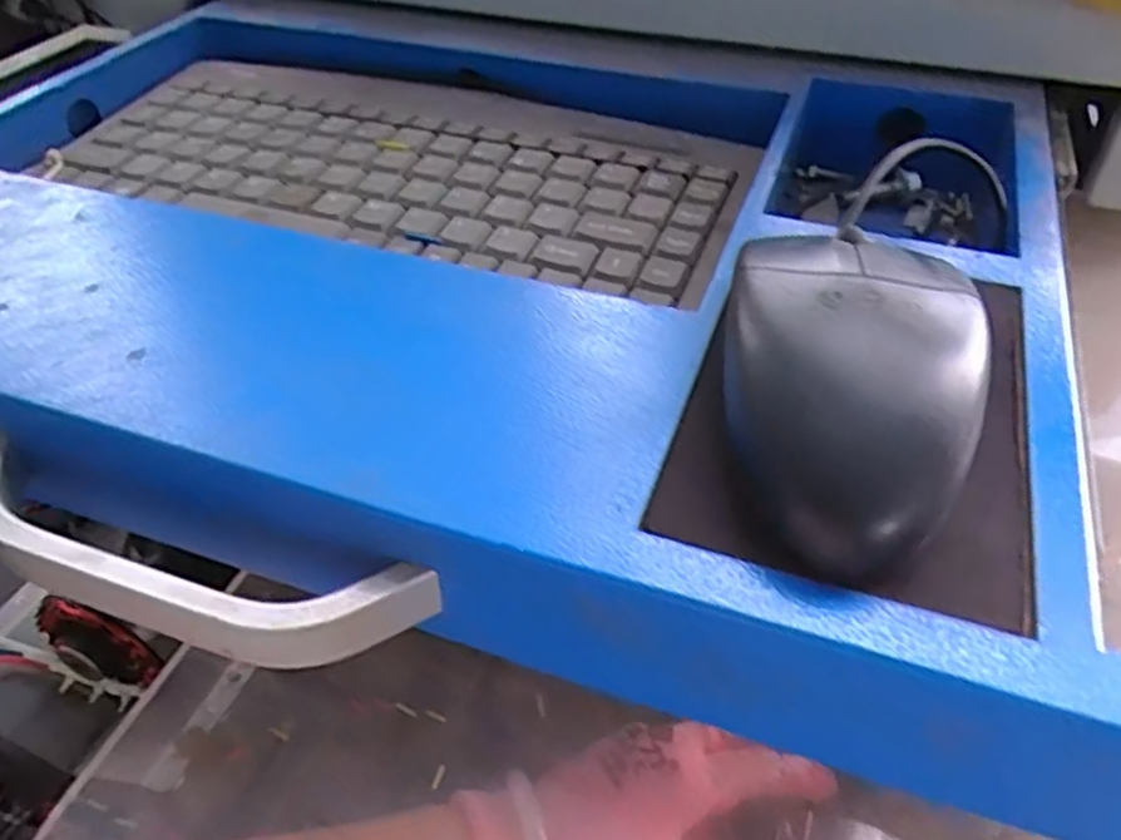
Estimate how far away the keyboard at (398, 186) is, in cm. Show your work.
Opposite edges: (107, 118), (724, 245)
Actual span ≈ 26.2 cm
Apparent span = sqrt((724 - 107)^2 + (245 - 118)^2) = 630 px
Focal length ≈ 830 px
Depth = focal length * actual span / apparent span = 830 * 26.2 / 630 = 34.5 cm
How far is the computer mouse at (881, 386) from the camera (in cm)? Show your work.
Opposite edges: (895, 147), (856, 584)
Actual span ≈ 10.6 cm
Apparent span = sqrt((895 - 856)^2 + (584 - 147)^2) = 439 px
Depth = focal length * actual span / apparent span = 830 * 10.6 / 439 = 20.0 cm
